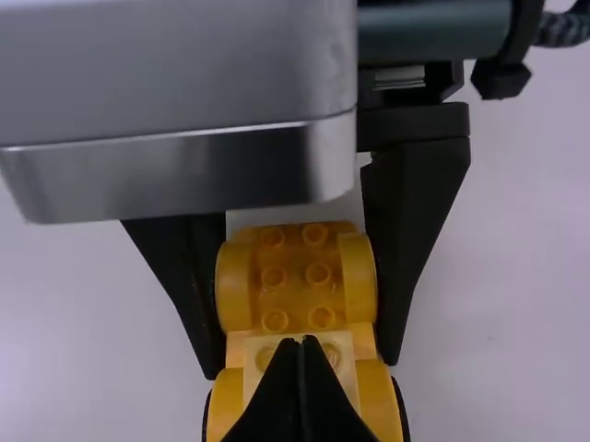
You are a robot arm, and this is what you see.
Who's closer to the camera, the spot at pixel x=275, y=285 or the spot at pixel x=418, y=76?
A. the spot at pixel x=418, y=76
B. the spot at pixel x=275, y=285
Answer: A
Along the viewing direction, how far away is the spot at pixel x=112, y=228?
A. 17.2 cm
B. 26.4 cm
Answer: A
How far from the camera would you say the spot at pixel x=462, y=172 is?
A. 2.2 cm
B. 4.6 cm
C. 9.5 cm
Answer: C
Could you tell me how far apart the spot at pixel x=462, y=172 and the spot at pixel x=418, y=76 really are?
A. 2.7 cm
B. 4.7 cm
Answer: A
